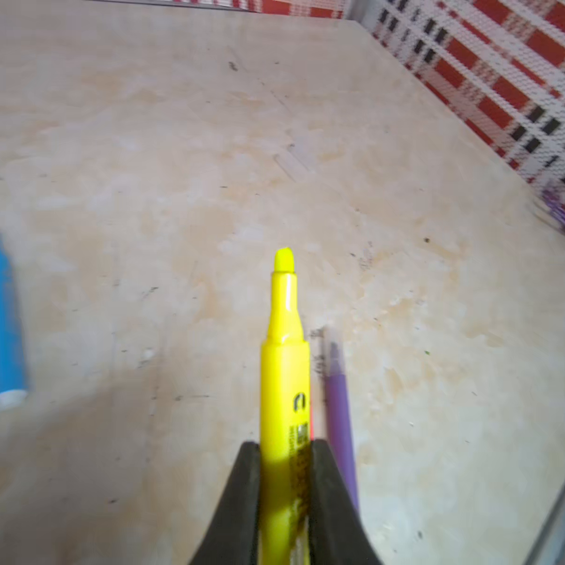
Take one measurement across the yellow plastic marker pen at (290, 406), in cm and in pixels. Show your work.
Physical span ≈ 1.3 cm
Edge pixels: (261, 406), (309, 406)
Span in the image = 309 - 261 = 48 px
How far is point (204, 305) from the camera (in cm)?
24.5
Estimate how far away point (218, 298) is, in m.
0.251
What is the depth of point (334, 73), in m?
0.514
